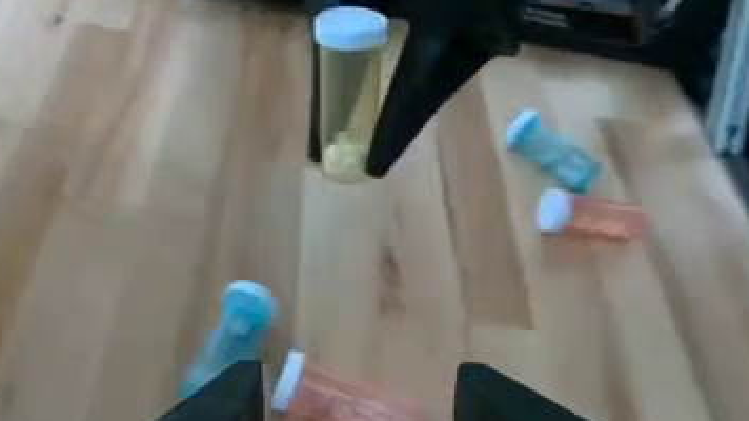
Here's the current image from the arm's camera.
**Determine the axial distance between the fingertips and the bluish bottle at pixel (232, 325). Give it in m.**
0.193 meters.

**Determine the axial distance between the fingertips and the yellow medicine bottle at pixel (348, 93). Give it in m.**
0.176 meters.

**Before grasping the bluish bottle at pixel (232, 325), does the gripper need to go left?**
Yes.

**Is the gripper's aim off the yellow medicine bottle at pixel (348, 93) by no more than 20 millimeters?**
No.

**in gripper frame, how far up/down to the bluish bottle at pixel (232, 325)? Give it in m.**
Down 0.073 meters.

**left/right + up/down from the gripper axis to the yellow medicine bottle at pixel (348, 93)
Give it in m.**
Right 0.004 meters, up 0.032 meters.

